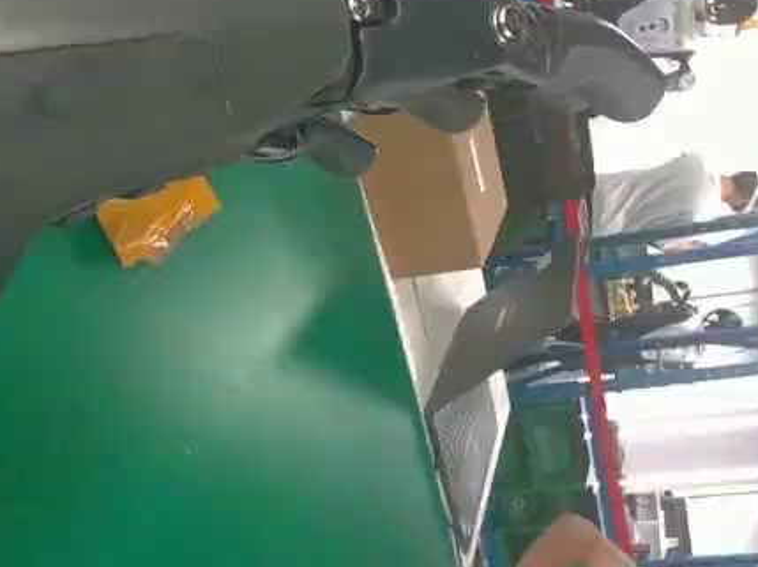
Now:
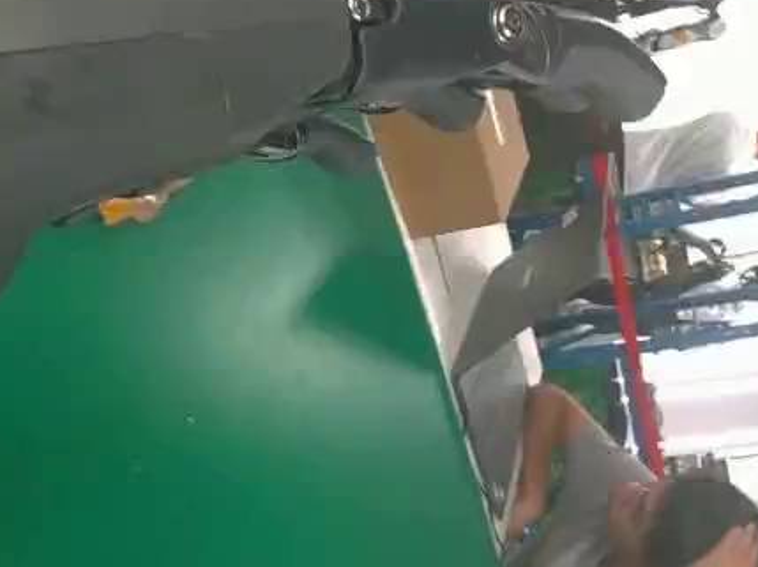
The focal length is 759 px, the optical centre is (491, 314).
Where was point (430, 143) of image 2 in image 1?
[415, 189]
